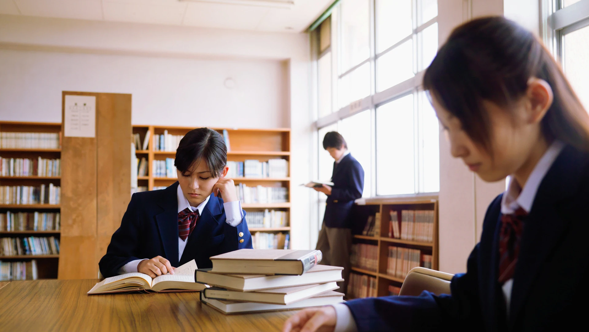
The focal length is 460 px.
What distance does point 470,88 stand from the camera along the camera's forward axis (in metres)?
0.63

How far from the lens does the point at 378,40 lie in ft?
17.4

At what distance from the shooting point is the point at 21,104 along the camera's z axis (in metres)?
6.32

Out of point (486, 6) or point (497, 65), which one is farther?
point (486, 6)

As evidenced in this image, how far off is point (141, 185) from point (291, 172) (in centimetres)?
216

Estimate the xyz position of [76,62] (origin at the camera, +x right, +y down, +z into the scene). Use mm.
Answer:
(-3106, -1465, 6539)

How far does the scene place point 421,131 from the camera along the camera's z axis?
4.48 meters

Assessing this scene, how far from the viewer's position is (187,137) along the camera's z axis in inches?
69.7

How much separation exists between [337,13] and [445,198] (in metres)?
3.56

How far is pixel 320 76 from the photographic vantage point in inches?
277

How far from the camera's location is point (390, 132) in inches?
201

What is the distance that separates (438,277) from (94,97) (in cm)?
395

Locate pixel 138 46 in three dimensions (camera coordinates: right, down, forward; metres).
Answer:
(-2.22, -1.70, 6.55)

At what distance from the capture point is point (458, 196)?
358 cm

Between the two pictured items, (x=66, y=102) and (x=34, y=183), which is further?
(x=34, y=183)

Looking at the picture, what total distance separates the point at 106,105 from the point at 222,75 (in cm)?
296

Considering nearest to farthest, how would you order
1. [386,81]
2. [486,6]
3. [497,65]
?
[497,65] → [486,6] → [386,81]

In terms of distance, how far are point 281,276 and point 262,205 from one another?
18.6 ft

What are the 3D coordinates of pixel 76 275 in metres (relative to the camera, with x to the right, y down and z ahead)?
(-2.08, 1.05, 4.39)

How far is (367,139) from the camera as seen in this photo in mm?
5598

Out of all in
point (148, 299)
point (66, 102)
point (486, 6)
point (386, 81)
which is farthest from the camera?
point (386, 81)

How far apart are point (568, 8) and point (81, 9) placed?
18.2ft

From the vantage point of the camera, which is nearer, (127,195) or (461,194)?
(461,194)
